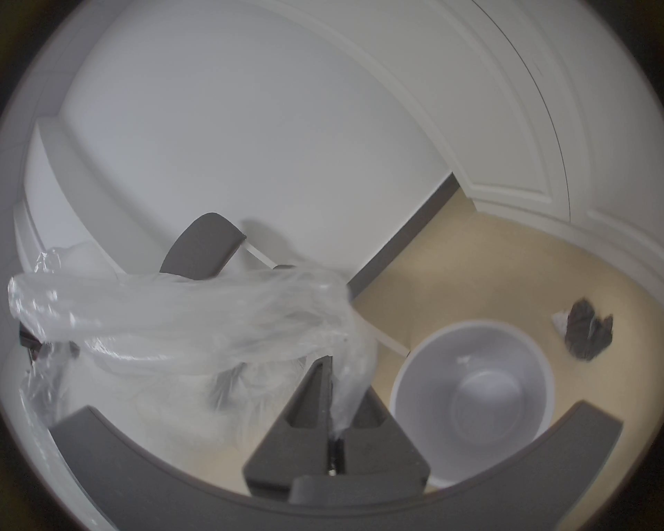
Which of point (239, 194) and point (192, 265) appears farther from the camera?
point (239, 194)

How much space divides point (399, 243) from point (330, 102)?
68.9 cm

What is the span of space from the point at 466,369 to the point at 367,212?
663mm

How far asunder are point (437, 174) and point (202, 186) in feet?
3.476

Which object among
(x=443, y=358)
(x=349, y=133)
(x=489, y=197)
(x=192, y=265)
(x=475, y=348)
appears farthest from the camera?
(x=349, y=133)

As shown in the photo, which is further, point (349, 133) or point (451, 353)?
point (349, 133)

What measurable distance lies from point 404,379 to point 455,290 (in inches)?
15.42

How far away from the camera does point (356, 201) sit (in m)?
0.730

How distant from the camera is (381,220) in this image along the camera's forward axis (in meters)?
0.776

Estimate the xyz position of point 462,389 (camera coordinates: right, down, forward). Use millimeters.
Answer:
(303, 284, 304)

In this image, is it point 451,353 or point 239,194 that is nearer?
point 451,353

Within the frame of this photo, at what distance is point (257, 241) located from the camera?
0.749 metres

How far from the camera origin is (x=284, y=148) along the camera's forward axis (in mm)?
608

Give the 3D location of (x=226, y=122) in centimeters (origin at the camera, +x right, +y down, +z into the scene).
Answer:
(-42.4, -57.7, 52.3)

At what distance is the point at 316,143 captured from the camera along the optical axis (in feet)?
2.023

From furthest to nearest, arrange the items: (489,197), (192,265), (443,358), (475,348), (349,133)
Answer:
(349,133) → (192,265) → (489,197) → (443,358) → (475,348)

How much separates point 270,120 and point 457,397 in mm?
1052

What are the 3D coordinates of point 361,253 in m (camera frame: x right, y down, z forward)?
(0.137, -0.061, 0.830)

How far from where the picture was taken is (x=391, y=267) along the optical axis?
2.752ft

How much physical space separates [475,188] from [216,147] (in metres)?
0.989

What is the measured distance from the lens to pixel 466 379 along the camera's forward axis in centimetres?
30.3

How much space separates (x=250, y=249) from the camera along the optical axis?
647 mm

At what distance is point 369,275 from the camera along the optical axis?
87.8 centimetres
